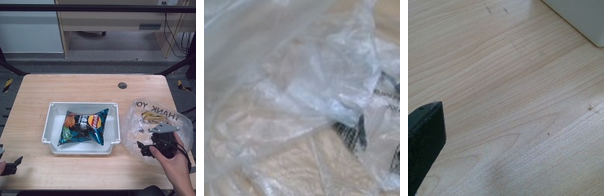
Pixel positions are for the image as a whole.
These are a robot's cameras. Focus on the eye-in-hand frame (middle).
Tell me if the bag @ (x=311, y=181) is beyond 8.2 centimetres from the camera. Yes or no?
yes

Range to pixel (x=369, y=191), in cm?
I'd estimate 19.6 centimetres.

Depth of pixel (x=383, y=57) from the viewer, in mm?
The depth is 250 millimetres.

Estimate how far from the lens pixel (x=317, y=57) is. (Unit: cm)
Somewhere near 23.3 centimetres.

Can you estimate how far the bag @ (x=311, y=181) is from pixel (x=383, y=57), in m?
I'd say 0.107 metres.

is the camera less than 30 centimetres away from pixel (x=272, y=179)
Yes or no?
yes

